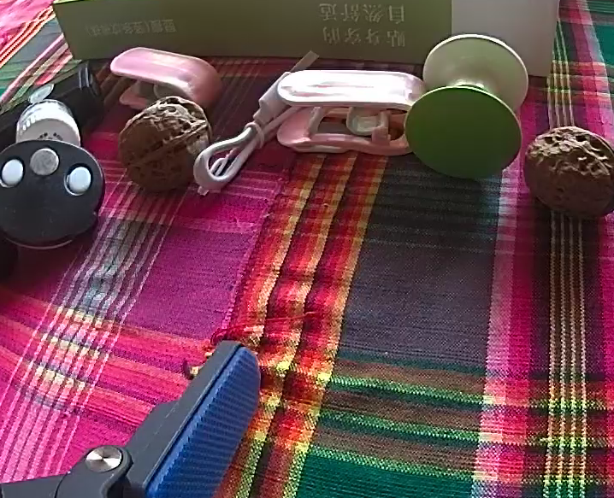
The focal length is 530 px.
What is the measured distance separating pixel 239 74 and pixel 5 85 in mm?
170

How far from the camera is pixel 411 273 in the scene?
0.14 m

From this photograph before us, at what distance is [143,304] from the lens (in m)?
0.15

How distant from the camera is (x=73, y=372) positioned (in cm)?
14.0

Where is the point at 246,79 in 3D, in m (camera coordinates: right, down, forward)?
(-0.027, -0.068, 0.210)

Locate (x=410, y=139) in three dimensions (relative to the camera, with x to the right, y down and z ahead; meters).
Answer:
(0.030, -0.032, 0.149)

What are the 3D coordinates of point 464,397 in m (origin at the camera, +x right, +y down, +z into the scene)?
(0.034, 0.034, 0.113)

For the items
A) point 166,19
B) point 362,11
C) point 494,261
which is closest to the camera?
point 494,261

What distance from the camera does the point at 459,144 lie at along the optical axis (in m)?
0.14

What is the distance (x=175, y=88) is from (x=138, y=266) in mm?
67

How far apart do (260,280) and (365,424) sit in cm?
5.1

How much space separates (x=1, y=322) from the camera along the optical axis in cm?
15.8

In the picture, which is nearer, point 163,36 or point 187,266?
point 187,266

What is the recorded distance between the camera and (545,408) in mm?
106

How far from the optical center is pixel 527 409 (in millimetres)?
107

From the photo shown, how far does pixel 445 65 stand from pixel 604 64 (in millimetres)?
80

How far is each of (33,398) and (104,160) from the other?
9.7cm

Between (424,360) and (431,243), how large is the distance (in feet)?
0.12

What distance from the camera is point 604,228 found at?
13.1cm

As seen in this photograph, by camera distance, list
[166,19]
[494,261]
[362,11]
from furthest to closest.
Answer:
[166,19] → [362,11] → [494,261]

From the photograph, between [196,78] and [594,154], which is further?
[196,78]

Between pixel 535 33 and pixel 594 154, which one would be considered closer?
pixel 594 154

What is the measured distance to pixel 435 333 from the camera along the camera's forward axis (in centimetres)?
12.5
